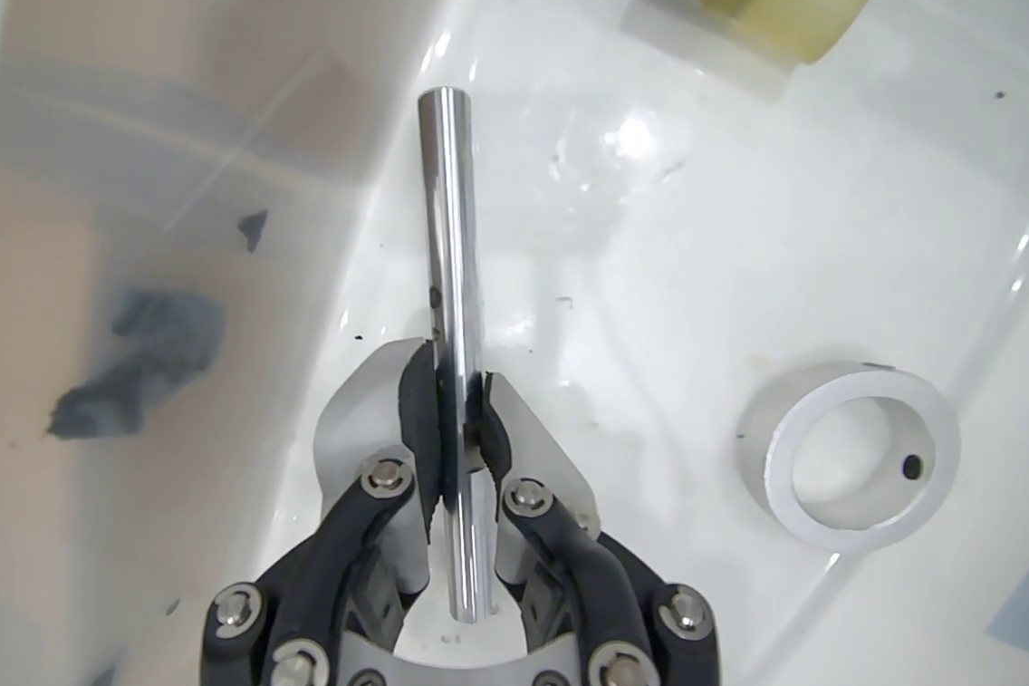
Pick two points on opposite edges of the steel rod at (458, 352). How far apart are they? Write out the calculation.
Physical size ≈ 14.9 cm
Opposite edges: (442, 87), (475, 621)
Apparent size = √((475 - 442)² + (621 - 87)²) = 535 px
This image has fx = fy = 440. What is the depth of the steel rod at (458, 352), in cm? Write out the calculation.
Depth = focal length · physical size / apparent size = 440 · 14.9 / 535 = 12.3 cm
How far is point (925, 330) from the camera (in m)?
0.102
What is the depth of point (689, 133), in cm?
10.0
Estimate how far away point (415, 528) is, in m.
0.091
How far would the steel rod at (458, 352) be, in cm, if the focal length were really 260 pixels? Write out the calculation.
Depth = focal length · physical size / apparent size = 260 · 14.9 / 535 = 7.2 cm
